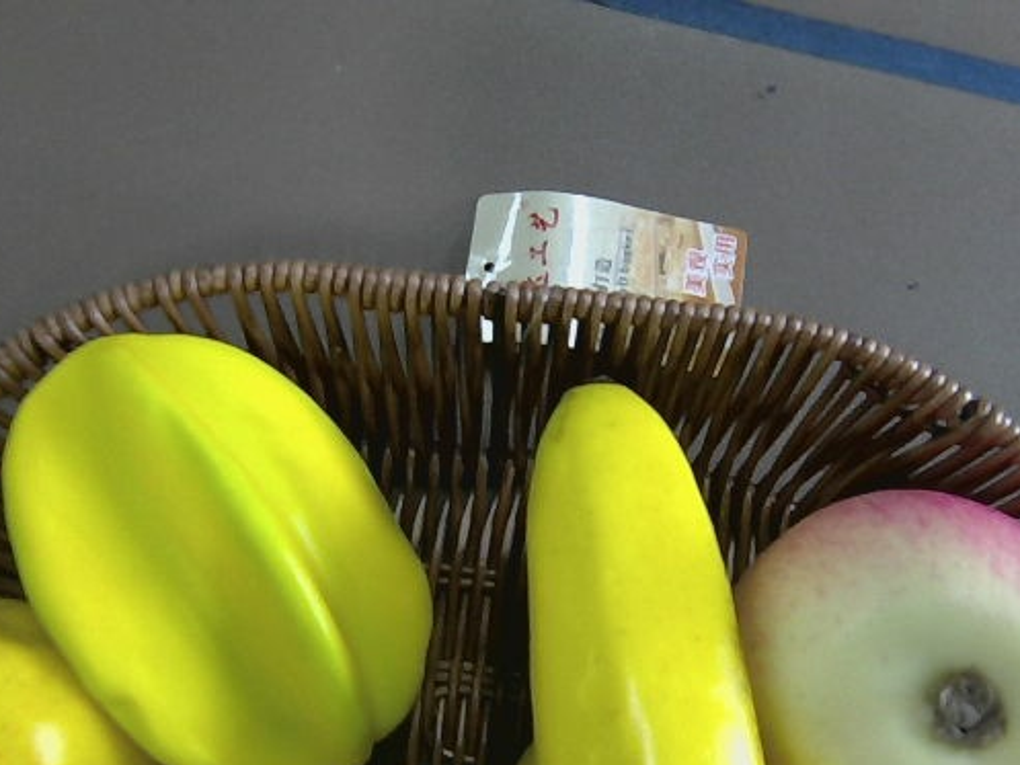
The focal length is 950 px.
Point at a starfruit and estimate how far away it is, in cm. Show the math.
Pixel: (224, 575)
Endpoints: (69, 660), (360, 459)
Size in the image = √((360 − 69)² + (660 − 459)²) = 354 px
Actual size ≈ 6.9 cm
Depth = focal length × actual size / size in the image = 950 × 6.9 / 354 = 18.5 cm
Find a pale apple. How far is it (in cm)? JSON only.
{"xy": [945, 671], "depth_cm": 16.6}
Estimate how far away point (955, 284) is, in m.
0.252
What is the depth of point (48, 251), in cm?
25.3
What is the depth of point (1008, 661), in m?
0.164
